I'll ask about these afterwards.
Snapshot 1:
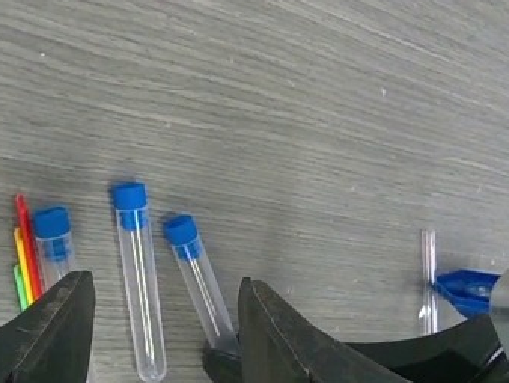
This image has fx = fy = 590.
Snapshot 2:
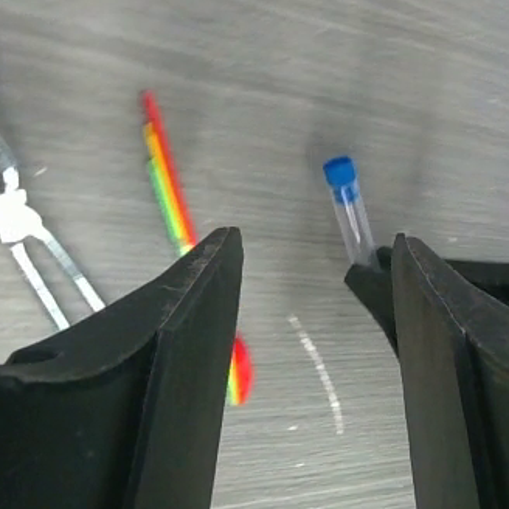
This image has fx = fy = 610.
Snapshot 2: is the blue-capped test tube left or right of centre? right
